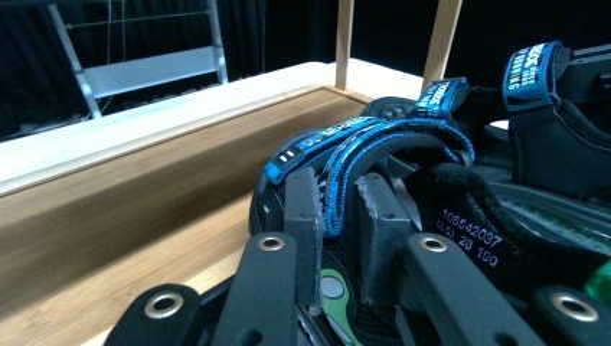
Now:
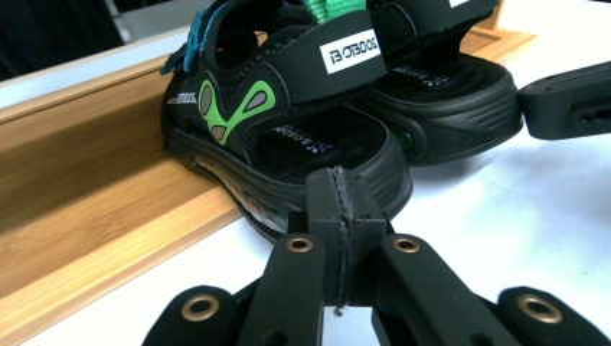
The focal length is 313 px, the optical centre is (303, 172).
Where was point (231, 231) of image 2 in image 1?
hidden
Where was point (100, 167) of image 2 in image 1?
[112, 240]
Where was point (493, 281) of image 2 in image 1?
hidden
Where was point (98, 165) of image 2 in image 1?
[110, 238]
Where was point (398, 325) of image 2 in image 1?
on the gripper
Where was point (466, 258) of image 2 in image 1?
hidden
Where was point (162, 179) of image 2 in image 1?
[174, 250]
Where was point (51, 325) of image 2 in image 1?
out of view
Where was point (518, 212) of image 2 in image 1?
hidden
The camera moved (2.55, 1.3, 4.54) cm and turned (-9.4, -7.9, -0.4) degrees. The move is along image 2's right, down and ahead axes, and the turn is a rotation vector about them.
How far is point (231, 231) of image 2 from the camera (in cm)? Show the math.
Match in image 1: hidden, so can't triangulate
Depth by eye: about 16.0 cm
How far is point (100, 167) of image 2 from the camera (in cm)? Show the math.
Match in image 1: (112, 240)
Lens distortion: small
Without the rotation = (112, 240) rotated by (9.4, 7.9, 0.4) degrees = (170, 184)
Shift in x = 170 - 100 = 70 px
Pixels from centre = 170 - 303 = -133 px
Depth = (focal length * move right - pixels from centre * move ahead) / shift = (313 * 2.55 - (-133) * 4.54) / 70 = (798.15 - (-603.82)) / 70 = 1401.97 / 70 = 20.0 cm
